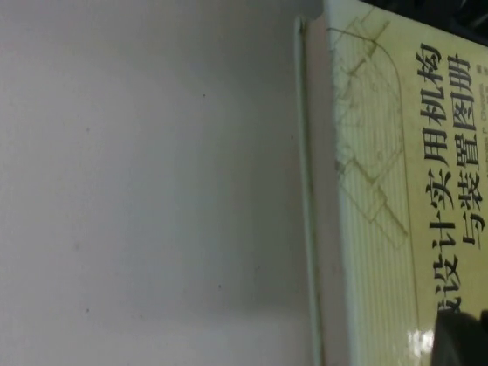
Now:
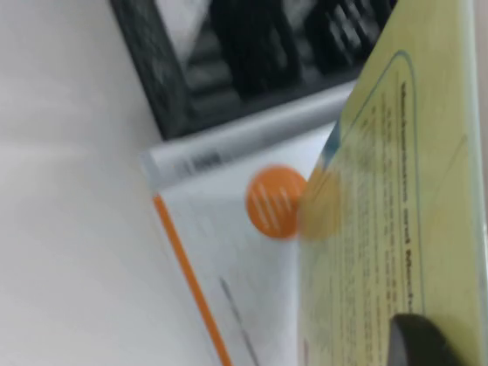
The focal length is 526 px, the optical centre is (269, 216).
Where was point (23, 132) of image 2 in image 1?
out of view
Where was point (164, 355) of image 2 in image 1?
[260, 320]
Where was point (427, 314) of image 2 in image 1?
moved
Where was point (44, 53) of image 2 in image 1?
out of view
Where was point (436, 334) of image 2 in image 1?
on the gripper
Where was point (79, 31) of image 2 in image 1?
out of view
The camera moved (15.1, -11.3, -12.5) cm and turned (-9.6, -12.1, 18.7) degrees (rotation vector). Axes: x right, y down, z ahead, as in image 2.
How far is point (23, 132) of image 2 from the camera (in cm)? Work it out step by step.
Same point in image 1: out of view, so can't triangulate
Depth ~ 41.0 cm
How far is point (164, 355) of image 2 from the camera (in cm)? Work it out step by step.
Same point in image 1: (260, 320)
Lens distortion: small
Without the rotation = (260, 320) rotated by (9.6, 12.1, -18.7) degrees = (390, 212)
Parallax in x = 390 - 164 = 226 px
Pixels from centre = 390 - 269 = 121 px
Depth = (focal length * move right - pixels from centre * move ahead) / parallax = (526 * 15.1 - 121 * (-12.5)) / 226 = (7942.6 - (-1512.5)) / 226 = 9455.1 / 226 = 41.8 cm
